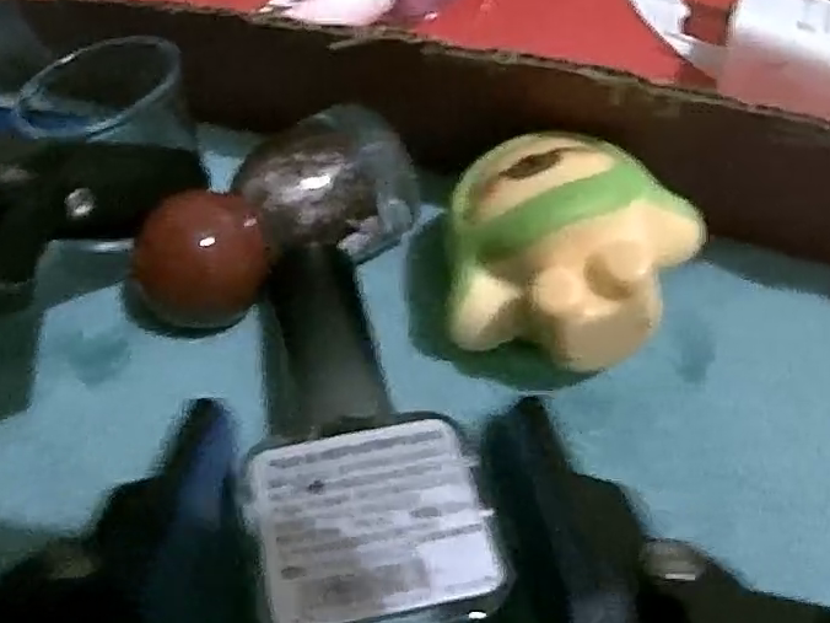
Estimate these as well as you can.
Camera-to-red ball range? 132 mm
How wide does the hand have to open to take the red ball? 25 mm
